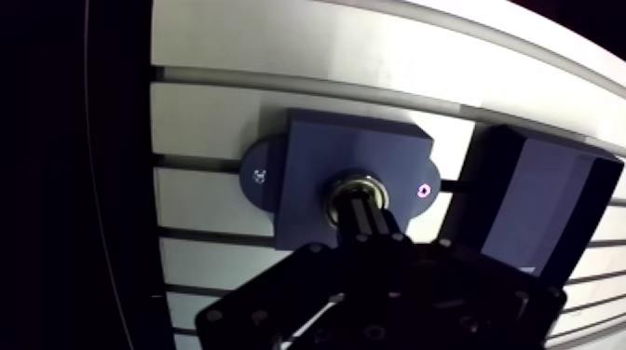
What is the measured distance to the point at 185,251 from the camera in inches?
8.80

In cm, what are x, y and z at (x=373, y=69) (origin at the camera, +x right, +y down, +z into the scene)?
(3.9, -5.8, 18.0)

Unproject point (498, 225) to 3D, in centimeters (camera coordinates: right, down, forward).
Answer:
(14.6, 3.4, 23.1)

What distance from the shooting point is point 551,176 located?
217 millimetres

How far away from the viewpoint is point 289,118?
174 millimetres

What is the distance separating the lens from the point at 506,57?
180mm

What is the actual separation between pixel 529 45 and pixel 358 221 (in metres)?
0.17

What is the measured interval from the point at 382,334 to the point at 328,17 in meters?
0.15

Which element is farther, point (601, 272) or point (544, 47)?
point (601, 272)

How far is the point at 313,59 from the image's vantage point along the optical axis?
176 mm

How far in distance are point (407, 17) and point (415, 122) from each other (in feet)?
0.20

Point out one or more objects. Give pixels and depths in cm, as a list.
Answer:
- bearing (347, 183): 17.6 cm
- housing (307, 158): 17.3 cm

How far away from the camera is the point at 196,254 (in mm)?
225

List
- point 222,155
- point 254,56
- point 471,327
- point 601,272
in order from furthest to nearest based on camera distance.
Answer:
point 601,272, point 222,155, point 254,56, point 471,327

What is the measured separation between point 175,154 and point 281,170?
6.6 cm

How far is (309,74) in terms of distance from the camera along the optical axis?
0.18 meters

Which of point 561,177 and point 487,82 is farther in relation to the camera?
point 561,177

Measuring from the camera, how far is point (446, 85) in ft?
0.61
